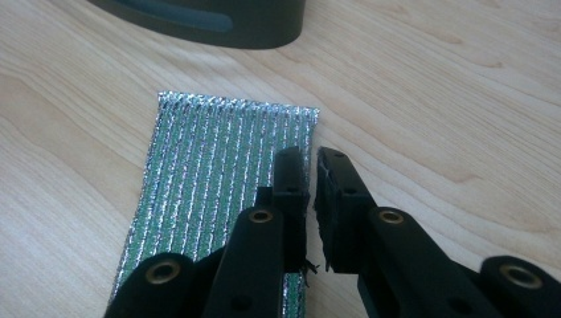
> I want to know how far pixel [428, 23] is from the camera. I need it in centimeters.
About 22.1 cm.
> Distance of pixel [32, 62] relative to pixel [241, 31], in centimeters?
About 13.1 cm.
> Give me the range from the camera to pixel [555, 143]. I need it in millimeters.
About 191 mm.
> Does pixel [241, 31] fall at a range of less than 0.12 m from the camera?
No.
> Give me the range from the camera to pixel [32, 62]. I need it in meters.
About 0.177 m.
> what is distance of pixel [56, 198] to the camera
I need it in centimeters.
About 15.0 cm.
